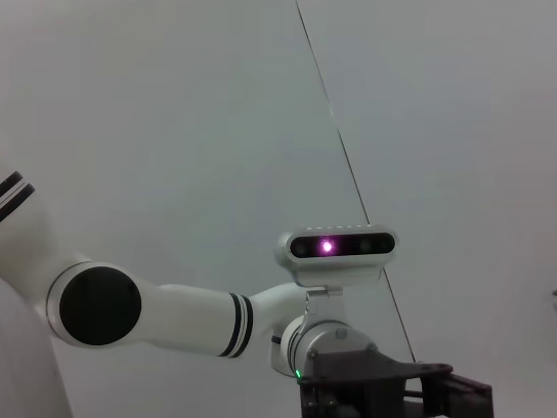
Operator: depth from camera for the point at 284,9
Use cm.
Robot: 69.8
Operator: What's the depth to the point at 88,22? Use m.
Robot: 0.697
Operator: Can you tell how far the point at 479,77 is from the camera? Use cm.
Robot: 69.2
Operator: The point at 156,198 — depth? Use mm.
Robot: 677
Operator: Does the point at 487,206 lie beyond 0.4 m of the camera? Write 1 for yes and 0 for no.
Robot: 1
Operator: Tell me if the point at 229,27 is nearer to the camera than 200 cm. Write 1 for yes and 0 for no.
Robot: 1
